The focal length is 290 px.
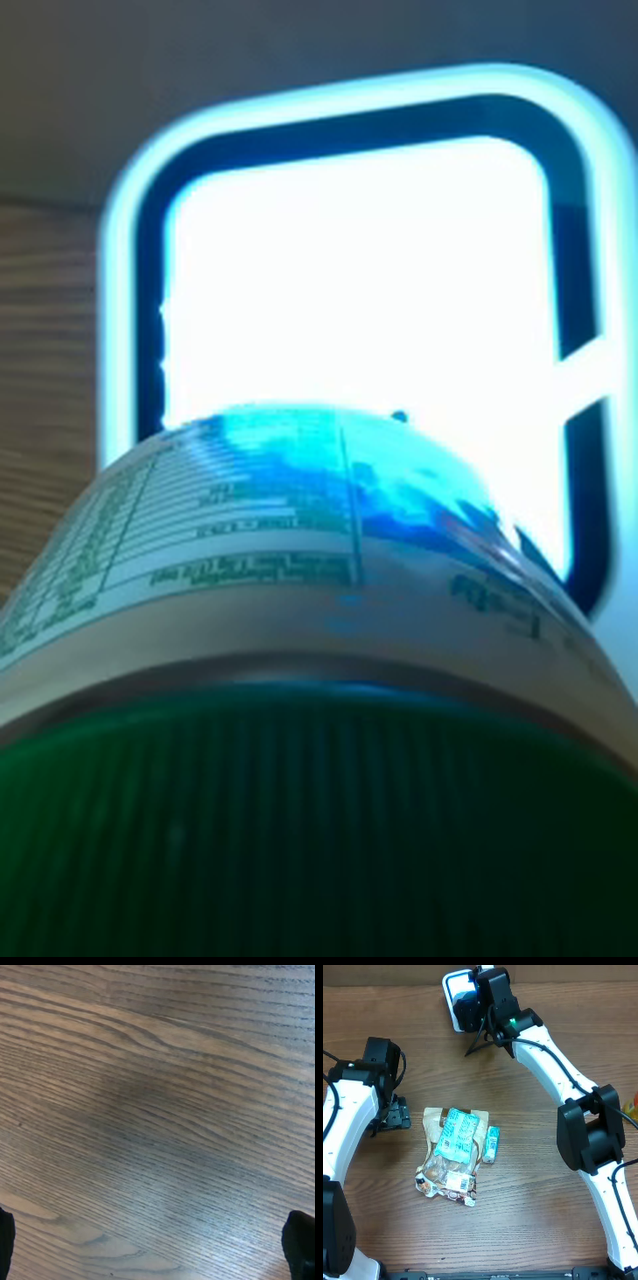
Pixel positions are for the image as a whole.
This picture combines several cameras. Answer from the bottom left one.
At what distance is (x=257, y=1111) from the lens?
0.167 meters

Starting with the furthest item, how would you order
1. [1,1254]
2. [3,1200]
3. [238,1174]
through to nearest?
1. [3,1200]
2. [238,1174]
3. [1,1254]

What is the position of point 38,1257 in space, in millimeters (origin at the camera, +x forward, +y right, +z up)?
(246, -106, -120)

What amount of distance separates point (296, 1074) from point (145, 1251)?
0.161 meters

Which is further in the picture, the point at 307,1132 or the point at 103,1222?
the point at 103,1222

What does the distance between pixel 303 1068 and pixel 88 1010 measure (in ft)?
0.426

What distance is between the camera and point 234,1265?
198 millimetres

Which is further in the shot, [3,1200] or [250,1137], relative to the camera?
[3,1200]

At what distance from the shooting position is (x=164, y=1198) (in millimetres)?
198

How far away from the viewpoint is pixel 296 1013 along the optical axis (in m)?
0.149

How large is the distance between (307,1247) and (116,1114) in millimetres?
134

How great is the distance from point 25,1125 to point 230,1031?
0.158m

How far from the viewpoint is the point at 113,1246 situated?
0.221m

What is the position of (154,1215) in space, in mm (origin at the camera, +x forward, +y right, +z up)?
(204, -2, -67)

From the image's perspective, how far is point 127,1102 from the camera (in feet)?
0.608

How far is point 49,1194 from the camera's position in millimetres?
223

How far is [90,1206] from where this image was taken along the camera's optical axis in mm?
216
